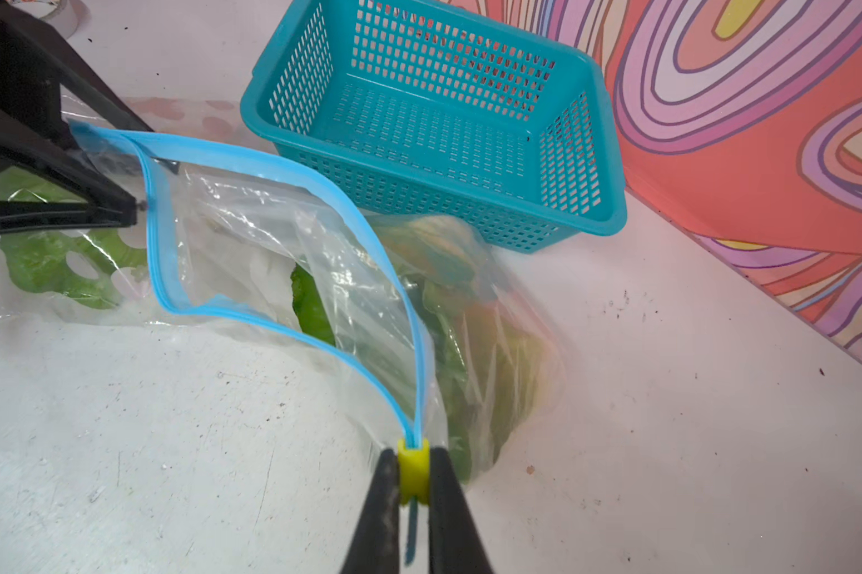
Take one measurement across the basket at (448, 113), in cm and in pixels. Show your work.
True span ~ 36.1 cm
Edges: (259, 58), (623, 177)
Apparent span = sqrt((623 - 259)**2 + (177 - 58)**2) = 383 px
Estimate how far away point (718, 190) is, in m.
0.493
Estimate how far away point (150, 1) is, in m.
0.496
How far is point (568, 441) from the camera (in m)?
0.344
